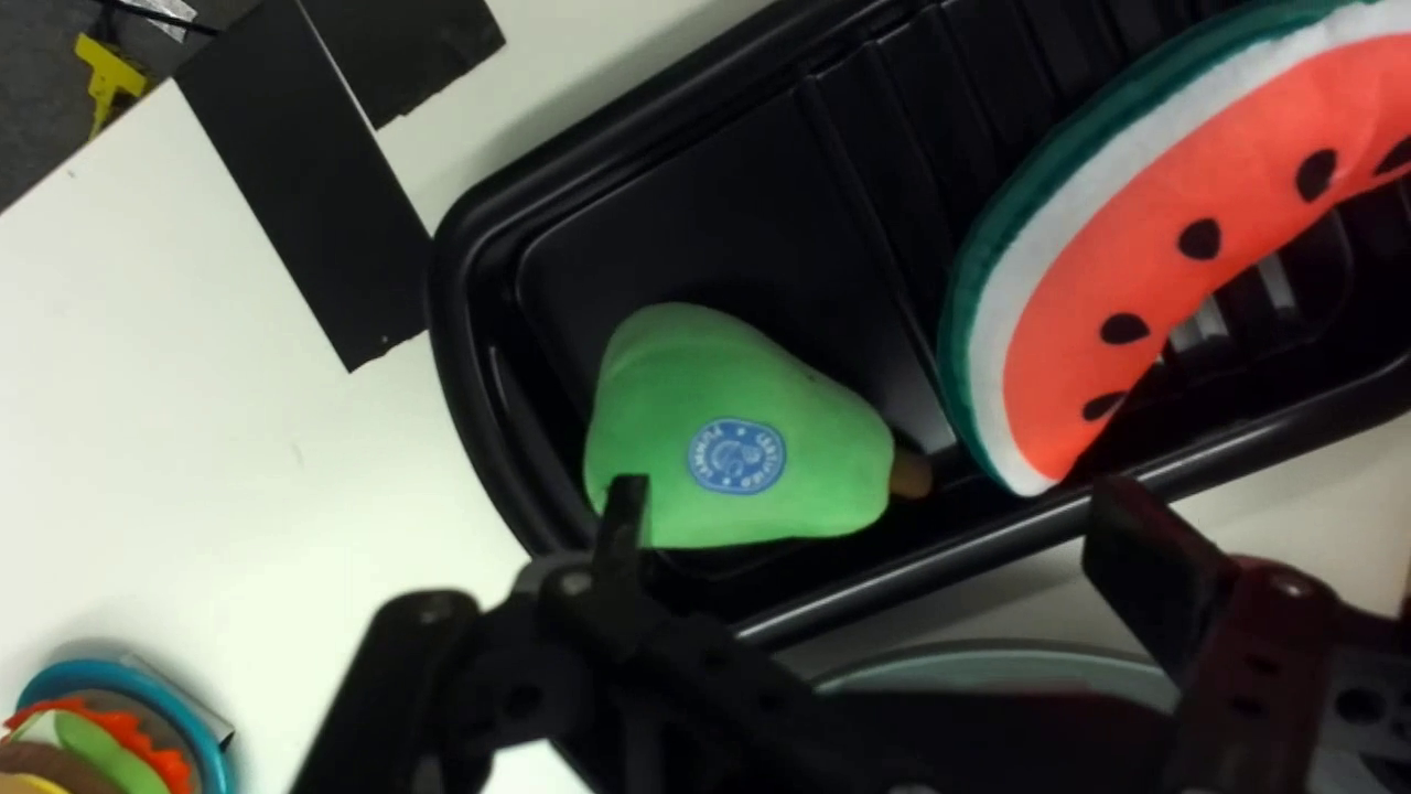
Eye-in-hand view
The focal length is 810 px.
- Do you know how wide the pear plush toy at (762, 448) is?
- Width-wise, the pear plush toy at (762, 448) comes in at 73 millimetres.
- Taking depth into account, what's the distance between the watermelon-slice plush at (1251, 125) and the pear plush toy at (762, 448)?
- Measured point to point, the watermelon-slice plush at (1251, 125) and the pear plush toy at (762, 448) are 112 millimetres apart.
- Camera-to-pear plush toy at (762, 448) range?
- The distance from the camera to the pear plush toy at (762, 448) is 179 millimetres.
